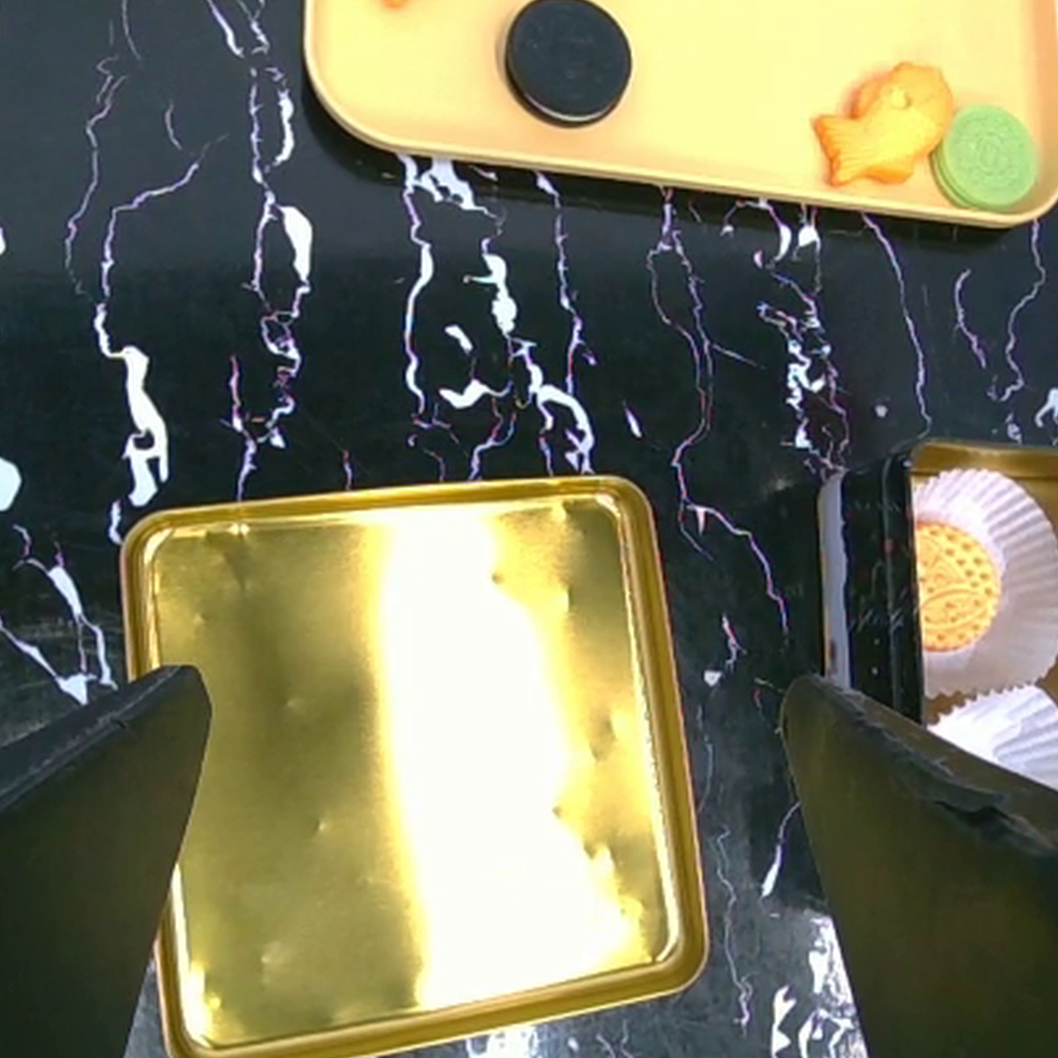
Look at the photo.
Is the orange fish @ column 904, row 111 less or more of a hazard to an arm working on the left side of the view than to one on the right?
less
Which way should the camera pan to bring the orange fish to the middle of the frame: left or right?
right
